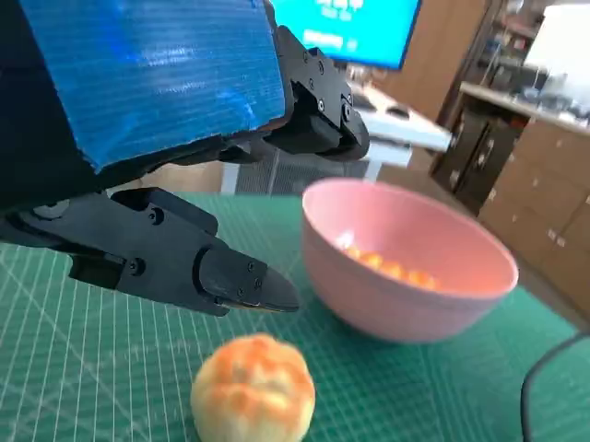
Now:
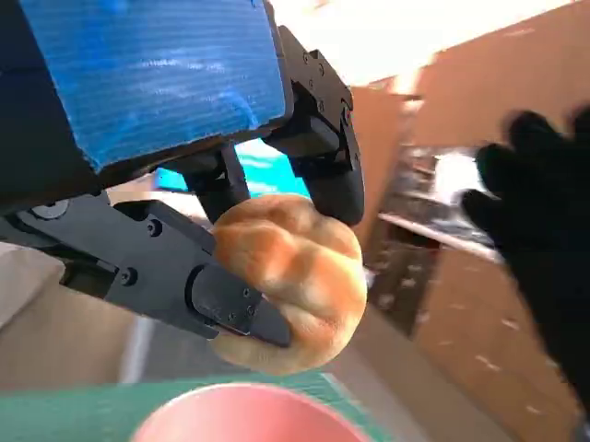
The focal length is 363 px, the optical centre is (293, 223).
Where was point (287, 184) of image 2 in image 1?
[370, 39]
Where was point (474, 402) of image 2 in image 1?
[532, 274]
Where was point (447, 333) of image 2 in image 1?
[516, 210]
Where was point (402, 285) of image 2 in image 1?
[478, 161]
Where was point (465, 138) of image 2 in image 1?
out of view
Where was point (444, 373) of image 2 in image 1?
[506, 247]
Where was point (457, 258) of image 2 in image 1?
[545, 132]
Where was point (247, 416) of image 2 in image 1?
[369, 209]
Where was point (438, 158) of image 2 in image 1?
[544, 15]
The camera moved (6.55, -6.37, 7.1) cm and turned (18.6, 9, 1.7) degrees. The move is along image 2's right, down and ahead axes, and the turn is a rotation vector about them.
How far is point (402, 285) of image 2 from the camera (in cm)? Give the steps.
In image 1: (478, 161)
Lens distortion: small
With the camera's turn undone = (478, 161) rotated by (-18.6, -9, -1.7) degrees = (410, 276)
Shift in y = 276 - 285 = -9 px, too small to triangulate
Depth by eye ≈ 286.0 cm
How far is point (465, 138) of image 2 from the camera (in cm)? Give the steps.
In image 1: out of view, so can't triangulate
Depth by eye ≈ 271.1 cm
